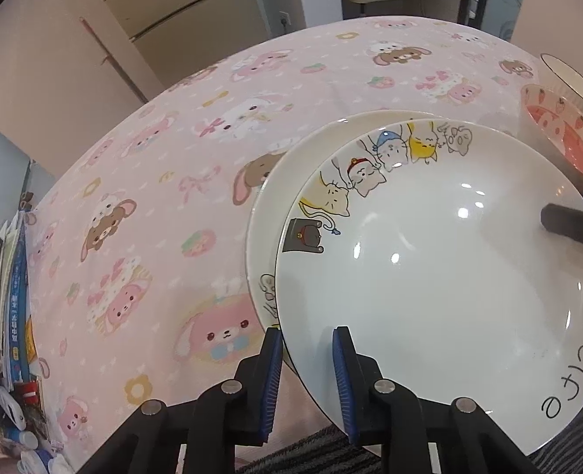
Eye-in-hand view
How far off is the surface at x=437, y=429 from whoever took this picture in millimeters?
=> 53 millimetres.
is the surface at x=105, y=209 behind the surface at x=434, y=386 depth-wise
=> Yep.
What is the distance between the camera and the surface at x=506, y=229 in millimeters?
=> 145 millimetres.
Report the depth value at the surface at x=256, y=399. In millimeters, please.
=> 70 millimetres.
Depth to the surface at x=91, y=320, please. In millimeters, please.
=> 205 millimetres.
